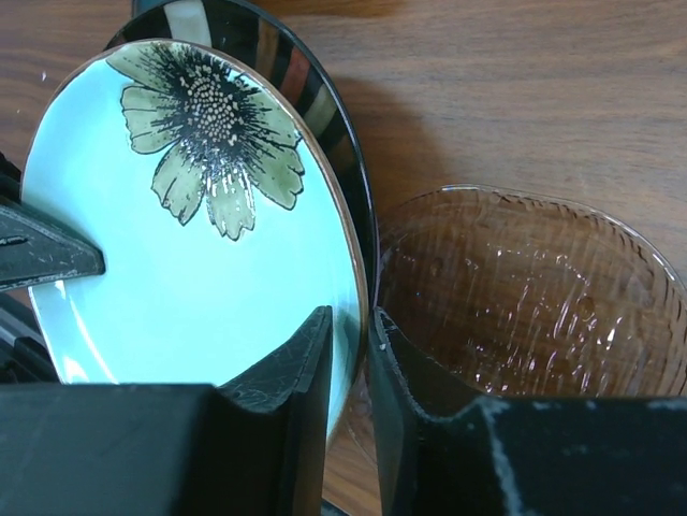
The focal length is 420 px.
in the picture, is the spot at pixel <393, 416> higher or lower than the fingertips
lower

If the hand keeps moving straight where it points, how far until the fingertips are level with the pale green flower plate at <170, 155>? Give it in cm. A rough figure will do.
8 cm

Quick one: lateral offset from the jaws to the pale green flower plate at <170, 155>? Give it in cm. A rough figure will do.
left: 8 cm

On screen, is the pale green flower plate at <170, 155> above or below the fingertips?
above

